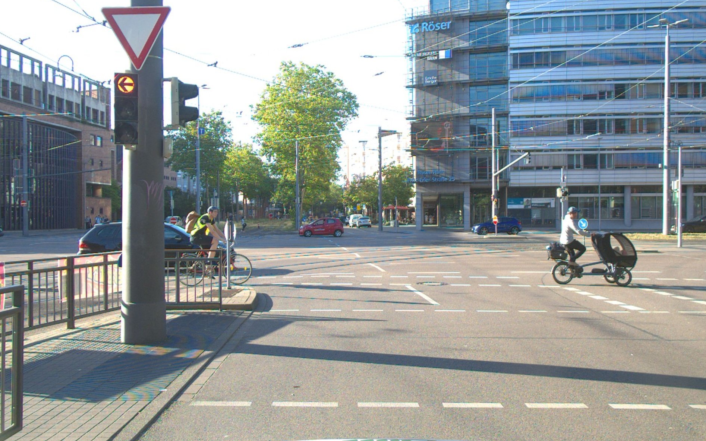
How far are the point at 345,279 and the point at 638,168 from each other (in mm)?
52483

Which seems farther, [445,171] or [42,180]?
[42,180]

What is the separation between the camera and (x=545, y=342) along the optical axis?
24.6 ft

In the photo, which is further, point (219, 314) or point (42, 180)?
point (42, 180)

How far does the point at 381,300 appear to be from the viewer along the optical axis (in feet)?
36.9

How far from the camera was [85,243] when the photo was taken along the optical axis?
683 inches

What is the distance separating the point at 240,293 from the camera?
11.4 m

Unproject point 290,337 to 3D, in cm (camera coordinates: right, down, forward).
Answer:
(-82, 145, 787)

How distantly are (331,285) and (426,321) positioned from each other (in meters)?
5.02

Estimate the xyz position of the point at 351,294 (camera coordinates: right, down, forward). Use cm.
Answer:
(-3, 141, 1203)

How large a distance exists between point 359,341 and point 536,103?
186 ft

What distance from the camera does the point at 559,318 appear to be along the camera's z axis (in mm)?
9396

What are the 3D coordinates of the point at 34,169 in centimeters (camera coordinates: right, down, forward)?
(-3607, -553, 6835)

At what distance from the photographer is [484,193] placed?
67673mm

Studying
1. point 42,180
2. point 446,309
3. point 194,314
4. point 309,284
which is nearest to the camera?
point 194,314

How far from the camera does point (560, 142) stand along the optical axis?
195ft

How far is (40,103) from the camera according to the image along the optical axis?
74.8 metres

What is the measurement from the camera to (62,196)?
7386 centimetres

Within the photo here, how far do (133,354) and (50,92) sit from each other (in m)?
80.1

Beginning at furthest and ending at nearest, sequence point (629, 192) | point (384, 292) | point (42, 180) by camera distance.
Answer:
point (42, 180)
point (629, 192)
point (384, 292)

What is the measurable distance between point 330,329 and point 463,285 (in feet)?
20.2

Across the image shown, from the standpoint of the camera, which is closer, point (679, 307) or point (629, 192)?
point (679, 307)

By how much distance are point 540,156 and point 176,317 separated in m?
55.5
